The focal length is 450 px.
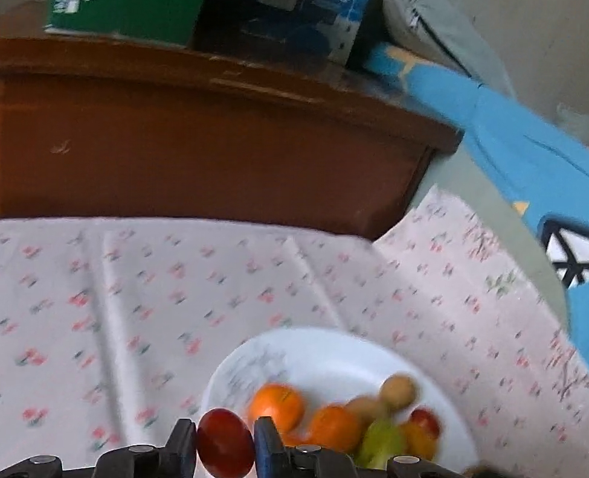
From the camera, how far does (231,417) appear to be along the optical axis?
0.14 metres

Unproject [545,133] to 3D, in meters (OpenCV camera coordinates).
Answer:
(0.245, -0.111, 0.383)

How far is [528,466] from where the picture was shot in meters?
0.31

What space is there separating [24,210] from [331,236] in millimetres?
307

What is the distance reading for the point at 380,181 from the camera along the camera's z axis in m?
0.48

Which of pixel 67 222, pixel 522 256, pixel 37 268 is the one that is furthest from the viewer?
pixel 522 256

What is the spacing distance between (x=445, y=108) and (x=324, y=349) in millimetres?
329

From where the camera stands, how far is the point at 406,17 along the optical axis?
0.50m

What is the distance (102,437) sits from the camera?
213mm

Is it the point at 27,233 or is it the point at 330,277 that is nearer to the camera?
the point at 27,233

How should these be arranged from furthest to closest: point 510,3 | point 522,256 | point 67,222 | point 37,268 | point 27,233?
point 510,3 → point 522,256 → point 67,222 → point 27,233 → point 37,268

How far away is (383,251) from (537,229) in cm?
18.4

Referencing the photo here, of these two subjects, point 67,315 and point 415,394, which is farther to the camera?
point 415,394

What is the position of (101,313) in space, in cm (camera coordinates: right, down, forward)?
(-13.4, 5.0, 29.0)

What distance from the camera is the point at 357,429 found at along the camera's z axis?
0.23 meters

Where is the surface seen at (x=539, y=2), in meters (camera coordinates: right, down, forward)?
(0.593, -0.586, 0.852)

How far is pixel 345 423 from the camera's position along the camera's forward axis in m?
0.22

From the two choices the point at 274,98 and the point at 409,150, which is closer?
the point at 274,98

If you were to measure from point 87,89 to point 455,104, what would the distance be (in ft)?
1.25

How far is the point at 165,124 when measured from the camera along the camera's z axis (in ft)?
1.17

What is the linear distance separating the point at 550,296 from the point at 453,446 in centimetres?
16.6

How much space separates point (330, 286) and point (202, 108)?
196 millimetres

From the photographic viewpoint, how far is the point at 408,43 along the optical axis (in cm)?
56.5
